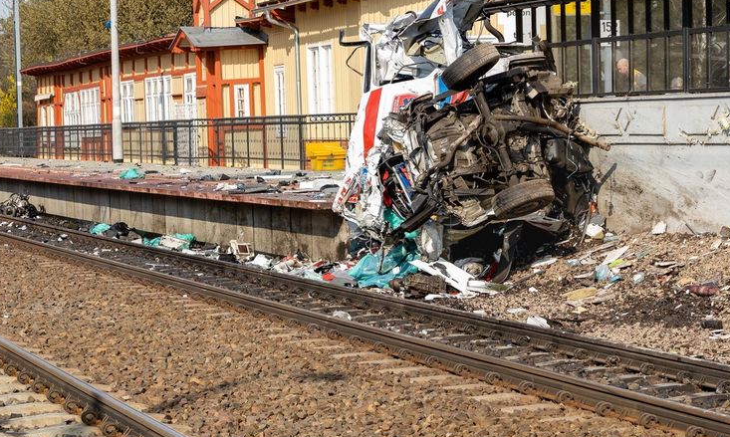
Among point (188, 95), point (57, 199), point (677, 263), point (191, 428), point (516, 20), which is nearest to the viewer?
point (191, 428)

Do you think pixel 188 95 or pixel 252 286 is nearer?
pixel 252 286

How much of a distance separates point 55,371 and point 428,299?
6331 mm

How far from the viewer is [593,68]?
58.1 ft

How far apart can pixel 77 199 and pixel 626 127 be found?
16.6m

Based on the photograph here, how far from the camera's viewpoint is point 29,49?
243ft

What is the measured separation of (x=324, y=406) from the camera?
29.9 feet

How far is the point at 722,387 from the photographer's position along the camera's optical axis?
30.8 feet

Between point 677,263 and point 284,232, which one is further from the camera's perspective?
point 284,232

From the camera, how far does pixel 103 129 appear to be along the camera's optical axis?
42108 mm

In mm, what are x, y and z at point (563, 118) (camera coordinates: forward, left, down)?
(16788, -2692, -1355)

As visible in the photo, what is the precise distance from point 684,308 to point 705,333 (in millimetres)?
1027

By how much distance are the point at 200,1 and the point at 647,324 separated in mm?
30448

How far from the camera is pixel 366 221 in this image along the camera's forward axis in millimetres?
16607

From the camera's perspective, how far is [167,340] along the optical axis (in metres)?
12.2

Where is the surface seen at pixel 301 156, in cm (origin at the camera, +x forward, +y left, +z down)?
(2833, 148, -143)

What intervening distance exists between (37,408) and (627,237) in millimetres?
9740

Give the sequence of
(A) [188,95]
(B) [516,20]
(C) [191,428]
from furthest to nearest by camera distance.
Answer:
(A) [188,95] > (B) [516,20] > (C) [191,428]

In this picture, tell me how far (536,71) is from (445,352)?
6.54 meters

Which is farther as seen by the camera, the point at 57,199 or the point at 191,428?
the point at 57,199

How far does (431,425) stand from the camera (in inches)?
334

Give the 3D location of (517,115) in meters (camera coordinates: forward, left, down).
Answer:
(15.50, -1.91, -1.29)

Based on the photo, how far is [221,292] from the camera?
15.0 m
